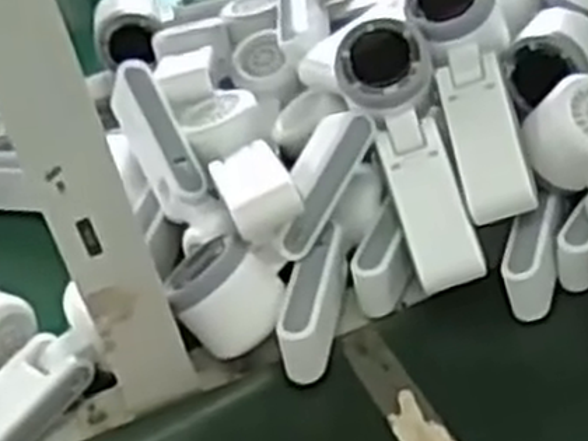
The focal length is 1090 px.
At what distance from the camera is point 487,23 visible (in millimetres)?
690

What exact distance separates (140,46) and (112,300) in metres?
0.360

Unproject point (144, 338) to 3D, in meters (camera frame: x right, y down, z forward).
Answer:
(-0.079, 0.063, 0.592)

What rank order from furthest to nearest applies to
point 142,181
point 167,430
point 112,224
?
1. point 142,181
2. point 167,430
3. point 112,224

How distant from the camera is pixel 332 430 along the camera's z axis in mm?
604

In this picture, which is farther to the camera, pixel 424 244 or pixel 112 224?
pixel 424 244

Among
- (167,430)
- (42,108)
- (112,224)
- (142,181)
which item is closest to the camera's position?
(42,108)

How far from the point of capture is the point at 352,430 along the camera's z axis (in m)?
0.602

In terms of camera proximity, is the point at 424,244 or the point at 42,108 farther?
the point at 424,244

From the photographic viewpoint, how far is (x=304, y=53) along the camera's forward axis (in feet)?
2.485

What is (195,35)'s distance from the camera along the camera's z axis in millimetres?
854

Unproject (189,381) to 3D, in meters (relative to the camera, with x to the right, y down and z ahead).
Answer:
(-0.058, 0.090, 0.615)

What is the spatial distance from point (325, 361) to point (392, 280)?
0.219ft

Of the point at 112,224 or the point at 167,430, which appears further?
the point at 167,430

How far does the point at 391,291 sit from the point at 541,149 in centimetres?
12.4

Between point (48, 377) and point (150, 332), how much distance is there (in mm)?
82

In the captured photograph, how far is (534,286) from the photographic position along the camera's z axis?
637 millimetres

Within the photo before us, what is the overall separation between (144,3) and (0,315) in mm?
363

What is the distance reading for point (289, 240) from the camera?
644 millimetres

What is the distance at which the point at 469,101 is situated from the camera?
0.651 metres

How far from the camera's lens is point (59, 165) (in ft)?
1.696

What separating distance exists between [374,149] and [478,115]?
0.068m

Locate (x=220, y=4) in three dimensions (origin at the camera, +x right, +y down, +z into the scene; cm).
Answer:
(-5.8, -17.4, 89.7)
